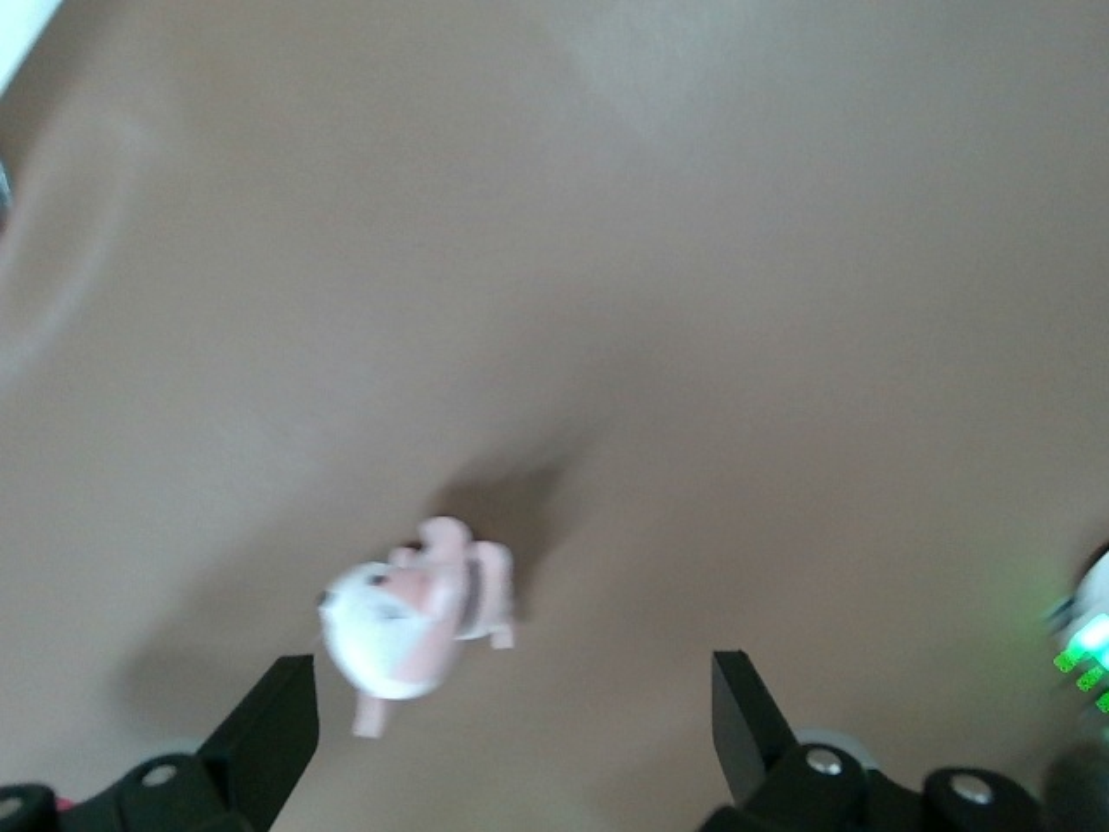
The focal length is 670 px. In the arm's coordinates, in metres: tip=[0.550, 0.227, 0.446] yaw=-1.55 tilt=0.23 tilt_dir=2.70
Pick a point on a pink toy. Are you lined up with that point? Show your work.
Pink toy: pixel (399, 619)
Spot straight below the gripper: (594, 323)
Gap right in the image ≈ -0.143 m
Gap up in the image ≈ -0.202 m
Image right, in the arm's axes = (cos(yaw), sin(yaw)) = (cos(-1.55), sin(-1.55)) = (0.021, -1.000)
Image up, in the arm's axes = (-sin(yaw), cos(yaw)) = (1.000, 0.021)
Move = gap right × image right + gap up × image up = -0.143 × (0.021, -1.000) + (-0.202) × (1.000, 0.021) = (-0.205, 0.139) m
Target = tip + move = (0.550, 0.227) + (-0.205, 0.139) = (0.345, 0.366) m
Distance to move = √((-0.205)² + 0.139²) = 0.248 m
Lined up (within 0.02 m)? 0.248 ≥ 0.02, so no
